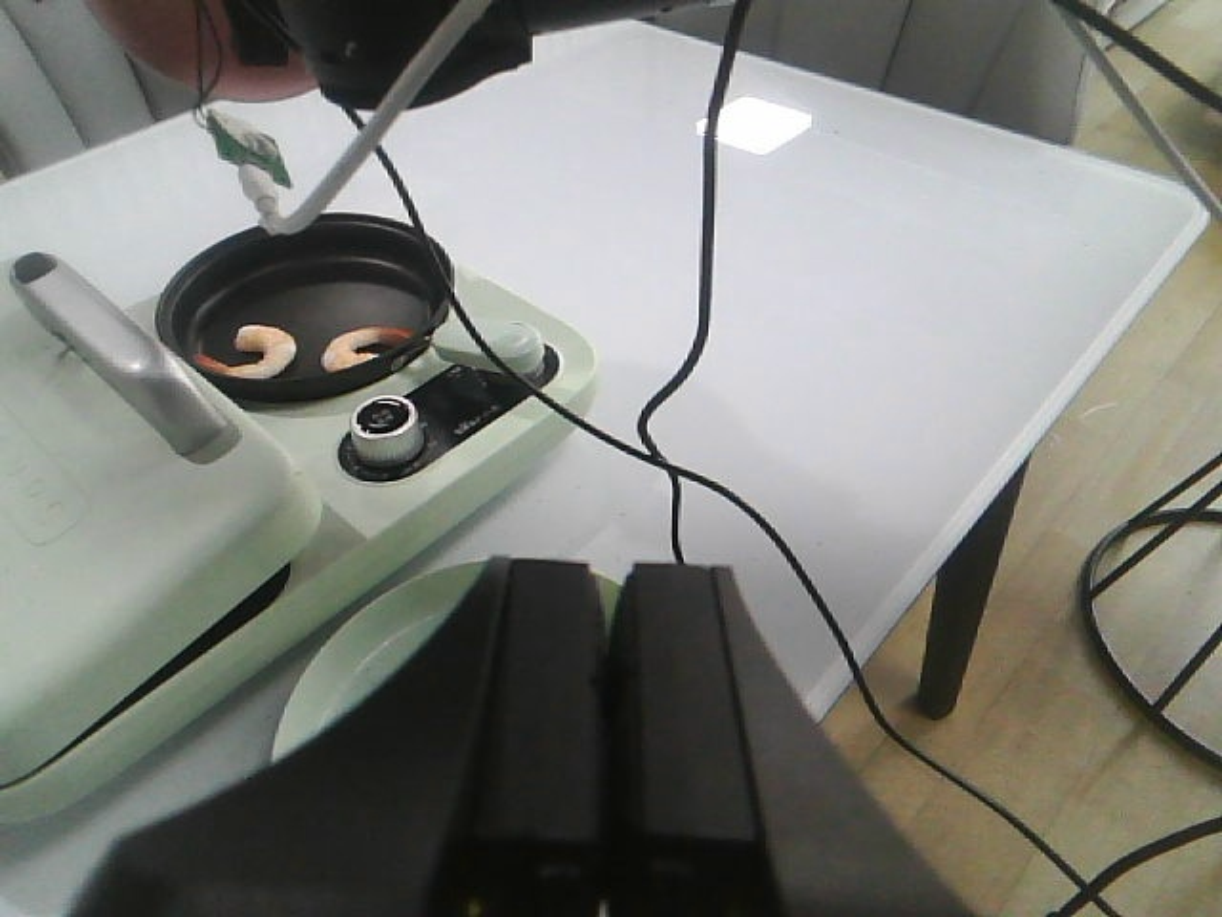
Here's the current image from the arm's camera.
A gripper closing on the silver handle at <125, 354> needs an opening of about 24 mm.
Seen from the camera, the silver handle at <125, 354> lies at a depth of 384 mm.
